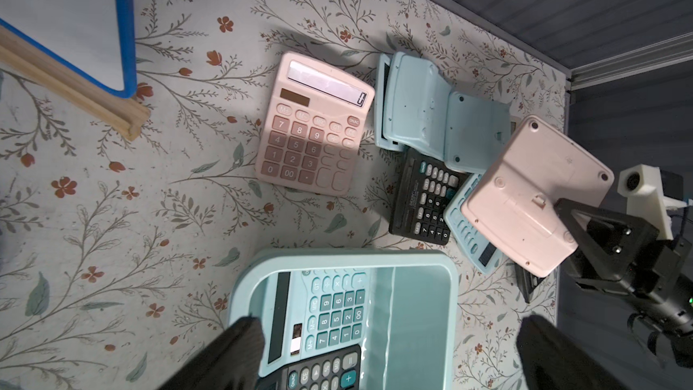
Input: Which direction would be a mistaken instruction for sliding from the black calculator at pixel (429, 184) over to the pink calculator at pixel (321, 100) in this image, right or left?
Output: right
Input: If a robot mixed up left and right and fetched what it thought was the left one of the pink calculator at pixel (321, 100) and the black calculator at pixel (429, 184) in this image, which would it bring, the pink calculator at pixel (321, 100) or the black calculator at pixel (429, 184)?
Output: the black calculator
